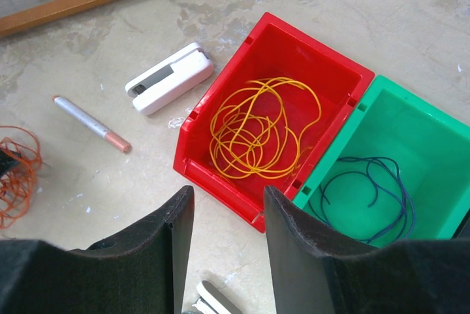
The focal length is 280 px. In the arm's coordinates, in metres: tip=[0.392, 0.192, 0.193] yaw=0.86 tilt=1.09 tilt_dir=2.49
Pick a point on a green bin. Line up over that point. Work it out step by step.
Green bin: pixel (433, 125)
Going straight down, the gripper lands at: (244, 203)
Offset right in the picture ≈ 0.169 m
Offset up in the picture ≈ 0.065 m
Picture right, in the arm's axes = (cos(yaw), sin(yaw)) = (cos(0.86), sin(0.86)) = (0.652, 0.758)
Picture up, in the arm's axes = (-sin(yaw), cos(yaw)) = (-0.758, 0.652)
Move = offset right · picture right + offset up · picture up = 0.169 · (0.652, 0.758) + 0.065 · (-0.758, 0.652) = (0.061, 0.170) m
Goal = tip + move = (0.392, 0.192) + (0.061, 0.170) = (0.453, 0.362) m
Length of the move = √(0.061² + 0.170²) = 0.181 m
Lined up to begin with (within 0.02 m)? 0.181 ≥ 0.02, so no
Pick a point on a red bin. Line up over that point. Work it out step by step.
Red bin: pixel (295, 46)
Going straight down, the gripper lands at: (244, 203)
Offset right in the picture ≈ 0.052 m
Offset up in the picture ≈ 0.146 m
Picture right, in the arm's axes = (cos(yaw), sin(yaw)) = (cos(0.86), sin(0.86)) = (0.652, 0.758)
Picture up, in the arm's axes = (-sin(yaw), cos(yaw)) = (-0.758, 0.652)
Move = offset right · picture right + offset up · picture up = 0.052 · (0.652, 0.758) + 0.146 · (-0.758, 0.652) = (-0.077, 0.135) m
Goal = tip + move = (0.392, 0.192) + (-0.077, 0.135) = (0.315, 0.327) m
Length of the move = √((-0.077)² + 0.135²) = 0.155 m
Lined up to begin with (within 0.02 m)? 0.155 ≥ 0.02, so no
